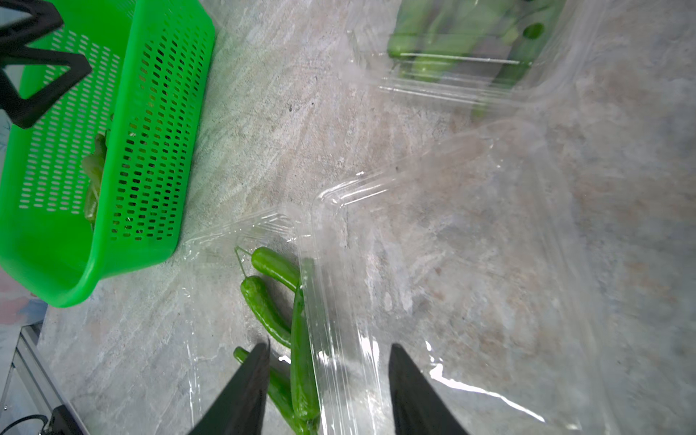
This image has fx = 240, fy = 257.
### After going 0.3 m forward, am I still short of the closed container at (x=463, y=49)?
Options: Yes | No
No

### What lateral and vertical jog brings the TCP onto the line toward the closed container at (x=463, y=49)?
Options: 0.085 m left / 0.108 m up | 0.085 m right / 0.108 m up | 0.085 m right / 0.108 m down | 0.085 m left / 0.108 m down
0.085 m right / 0.108 m up

